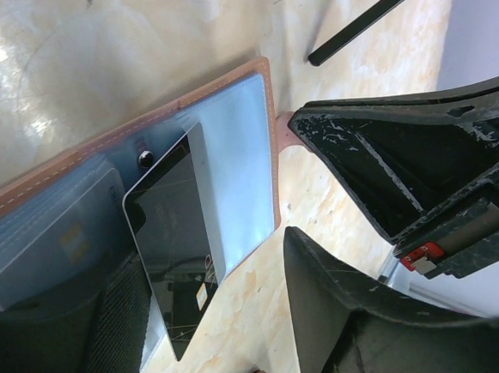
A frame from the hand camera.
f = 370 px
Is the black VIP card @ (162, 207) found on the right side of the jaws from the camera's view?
No.
